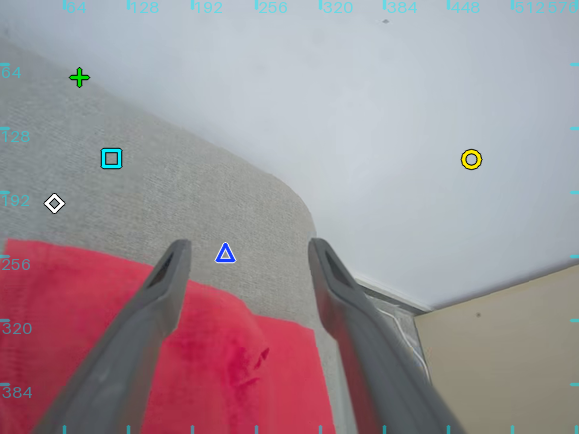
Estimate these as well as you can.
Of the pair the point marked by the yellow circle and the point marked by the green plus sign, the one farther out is the point marked by the yellow circle.
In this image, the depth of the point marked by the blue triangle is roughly 277 millimetres.
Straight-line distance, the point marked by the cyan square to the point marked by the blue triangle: 130 millimetres.
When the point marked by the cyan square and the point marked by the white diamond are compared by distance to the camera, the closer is the point marked by the white diamond.
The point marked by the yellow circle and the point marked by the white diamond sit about 607 millimetres from each other.
